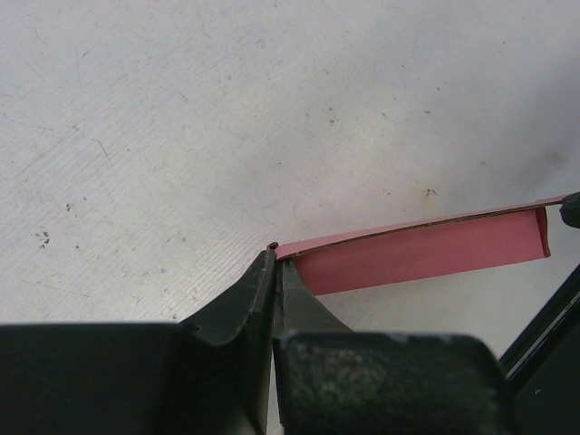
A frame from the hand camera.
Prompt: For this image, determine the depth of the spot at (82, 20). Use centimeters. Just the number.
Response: 26.6

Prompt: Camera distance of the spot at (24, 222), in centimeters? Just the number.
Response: 23.7

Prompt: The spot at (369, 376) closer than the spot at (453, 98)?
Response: yep

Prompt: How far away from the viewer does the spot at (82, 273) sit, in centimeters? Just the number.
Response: 23.2

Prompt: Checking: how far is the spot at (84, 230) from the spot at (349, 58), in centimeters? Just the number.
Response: 22.5

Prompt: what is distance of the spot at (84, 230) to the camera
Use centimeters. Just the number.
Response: 23.7

